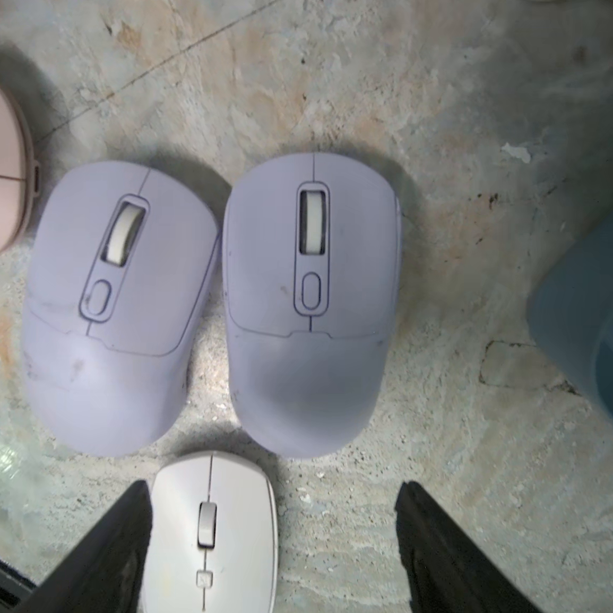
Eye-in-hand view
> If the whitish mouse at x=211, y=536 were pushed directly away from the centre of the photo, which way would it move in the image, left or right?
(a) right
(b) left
b
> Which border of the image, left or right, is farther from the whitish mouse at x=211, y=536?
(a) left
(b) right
b
